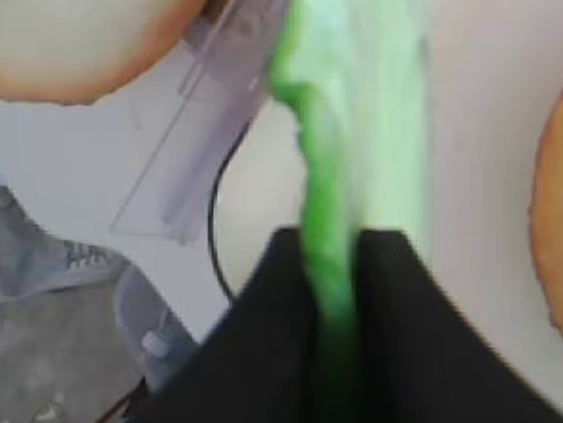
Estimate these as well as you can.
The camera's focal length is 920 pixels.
The distance between the lens and the spot at pixel (159,248) is 31 cm.
The spot at pixel (212,114) has a depth from the camera of 30 cm.
The distance from the camera to the spot at pixel (36,386) exceeds that to the spot at pixel (161,67) by 151 cm.
